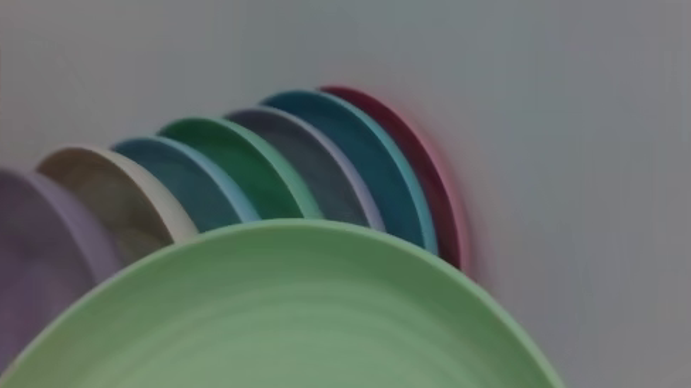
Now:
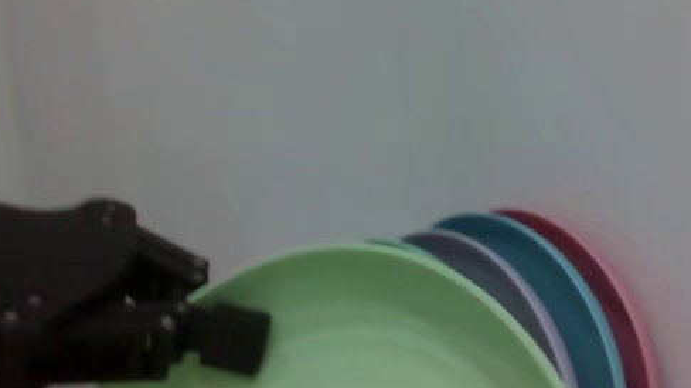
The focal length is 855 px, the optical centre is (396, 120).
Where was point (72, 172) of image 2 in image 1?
out of view
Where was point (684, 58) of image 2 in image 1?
out of view
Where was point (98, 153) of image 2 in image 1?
out of view
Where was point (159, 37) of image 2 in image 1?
out of view
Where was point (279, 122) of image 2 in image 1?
[102, 8]
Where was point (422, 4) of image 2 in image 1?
out of view
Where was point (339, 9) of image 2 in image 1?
out of view
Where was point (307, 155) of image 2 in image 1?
[133, 42]
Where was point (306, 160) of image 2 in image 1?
[132, 48]
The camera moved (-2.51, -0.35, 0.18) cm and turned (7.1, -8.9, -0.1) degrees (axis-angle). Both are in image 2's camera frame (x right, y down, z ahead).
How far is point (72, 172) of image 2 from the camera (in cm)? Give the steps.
Match in image 1: out of view, so can't triangulate
Estimated depth ≈ 94.8 cm
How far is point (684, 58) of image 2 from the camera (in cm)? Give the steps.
Match in image 1: out of view, so can't triangulate
Estimated depth ≈ 45.2 cm
